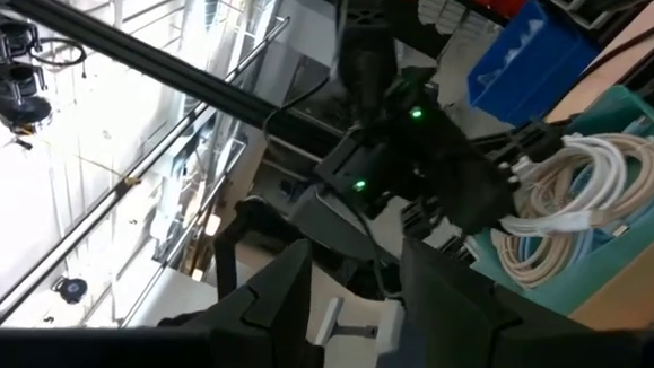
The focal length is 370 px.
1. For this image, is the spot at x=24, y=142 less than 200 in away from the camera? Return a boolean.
True
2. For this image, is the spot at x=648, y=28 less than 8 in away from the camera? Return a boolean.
False
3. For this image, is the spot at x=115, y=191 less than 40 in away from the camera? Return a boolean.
False
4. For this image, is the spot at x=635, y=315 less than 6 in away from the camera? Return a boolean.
False
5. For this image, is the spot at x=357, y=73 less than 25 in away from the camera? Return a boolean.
True
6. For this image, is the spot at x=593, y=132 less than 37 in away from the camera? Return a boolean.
True
